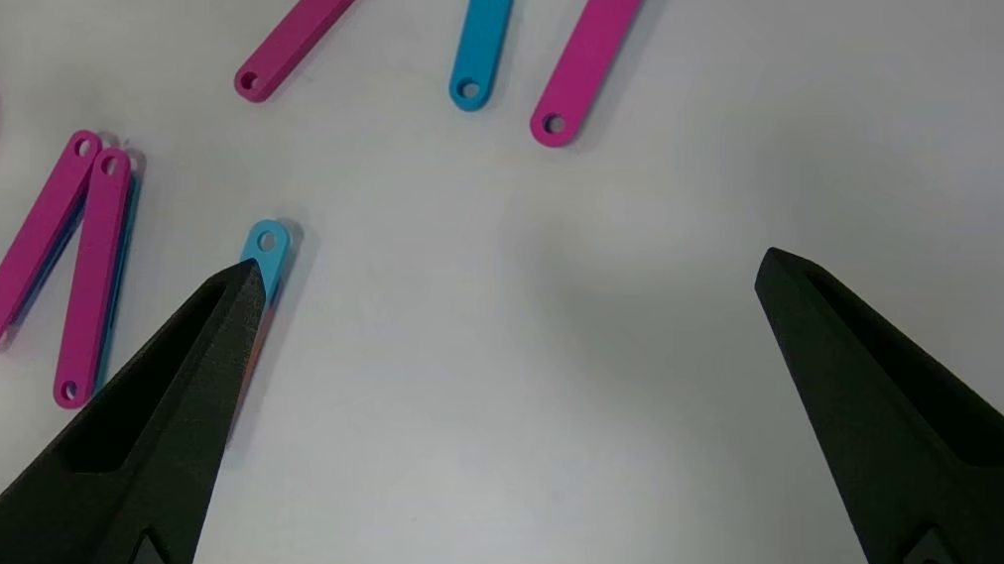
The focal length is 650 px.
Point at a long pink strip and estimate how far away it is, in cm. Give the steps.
Pixel: (110, 175)
Edges: (71, 407), (116, 148)
Size in the image = √((116 - 71)² + (407 - 148)²) = 263 px
Real size ≈ 12.9 cm
Distance = focal length · real size / size in the image = 650 · 12.9 / 263 = 31.9 cm
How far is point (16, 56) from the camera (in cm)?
35.7
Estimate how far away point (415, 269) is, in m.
0.29
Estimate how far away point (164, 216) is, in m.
0.32
